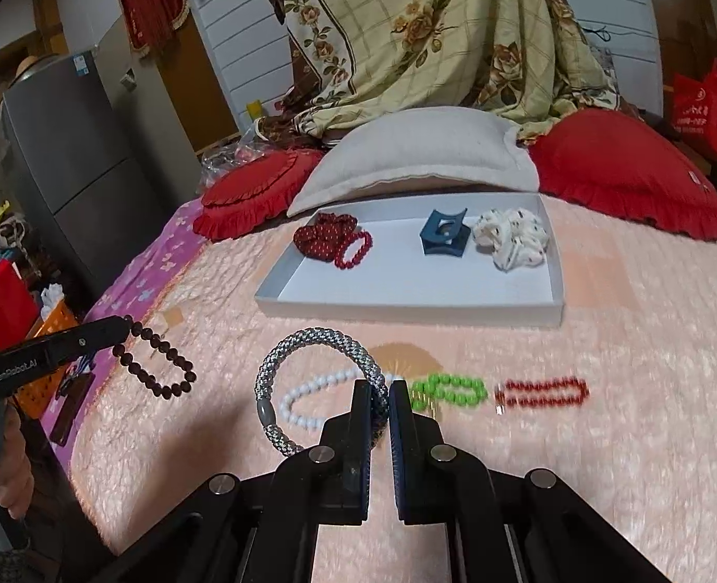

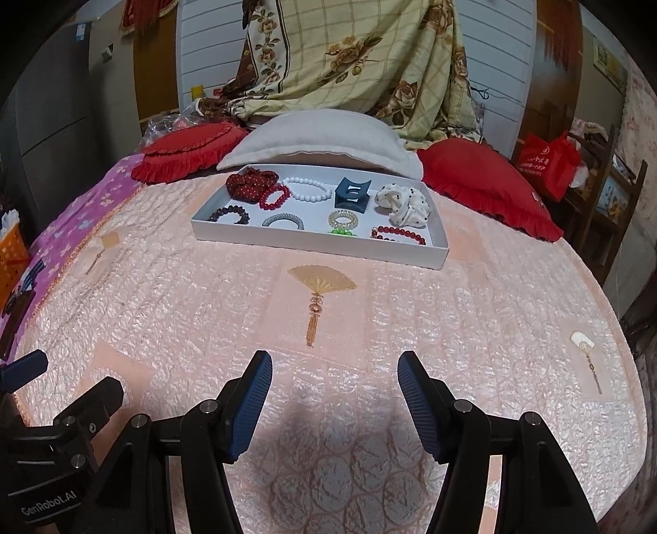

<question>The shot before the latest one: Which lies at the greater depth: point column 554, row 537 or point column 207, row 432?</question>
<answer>point column 207, row 432</answer>
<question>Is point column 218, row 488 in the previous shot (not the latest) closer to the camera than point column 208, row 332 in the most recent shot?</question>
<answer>yep</answer>
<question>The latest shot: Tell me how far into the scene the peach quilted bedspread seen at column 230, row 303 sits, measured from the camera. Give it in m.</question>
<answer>0.243</answer>
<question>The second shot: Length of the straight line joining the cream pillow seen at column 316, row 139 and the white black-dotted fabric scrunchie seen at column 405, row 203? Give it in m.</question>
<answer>0.243</answer>
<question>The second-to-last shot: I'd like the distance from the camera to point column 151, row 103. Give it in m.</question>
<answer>1.263</answer>
